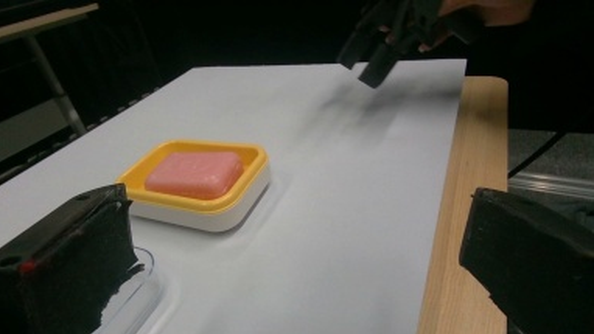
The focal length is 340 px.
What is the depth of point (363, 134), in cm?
37.2
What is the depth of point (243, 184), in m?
0.28
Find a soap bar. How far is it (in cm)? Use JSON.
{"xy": [196, 174], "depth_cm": 28.7}
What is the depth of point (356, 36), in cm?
39.9
